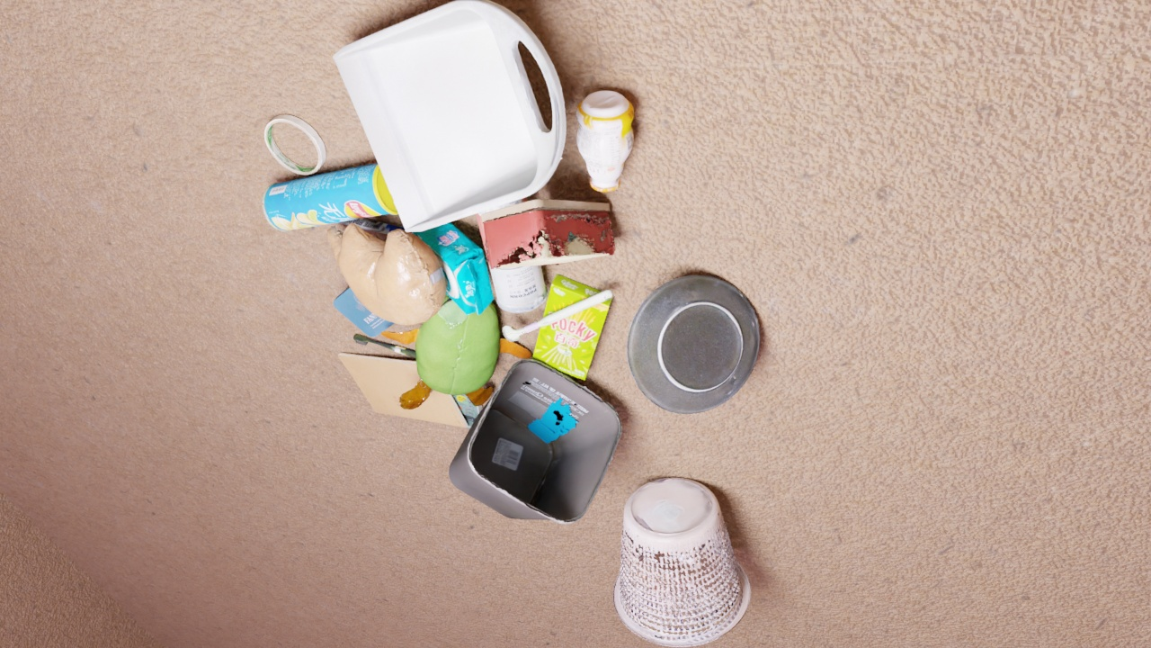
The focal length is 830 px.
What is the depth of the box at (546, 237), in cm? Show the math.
Edge pixels: (481, 238), (614, 226)
Real span: about 15.5 cm
Span in the image = sqrt((614 - 481)^2 + (238 - 226)^2) = 134 px
Distance = focal length * real span / span in the image = 830 * 15.5 / 134 = 96.0 cm
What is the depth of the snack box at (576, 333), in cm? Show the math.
Edge pixels: (585, 284), (556, 369)
Real span: about 12.7 cm
Span in the image = sqrt((585 - 556)^2 + (369 - 284)^2) = 90 px
Distance = focal length * real span / span in the image = 830 * 12.7 / 90 = 117.1 cm
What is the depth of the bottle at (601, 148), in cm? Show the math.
Edge pixels: (604, 89), (604, 193)
Real span: about 11.5 cm
Span in the image = 193 - 89 = 104 px
Distance = focal length * real span / span in the image = 830 * 11.5 / 104 = 91.8 cm
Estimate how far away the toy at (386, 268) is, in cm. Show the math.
Edge pixels: (340, 272), (443, 272)
Real span: about 13.7 cm
Span in the image = 443 - 340 = 103 px
Distance = focal length * real span / span in the image = 830 * 13.7 / 103 = 110.4 cm
